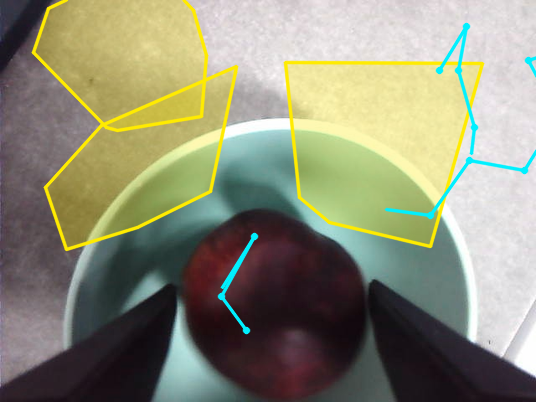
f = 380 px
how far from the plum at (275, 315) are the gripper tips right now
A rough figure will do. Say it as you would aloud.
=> three centimetres
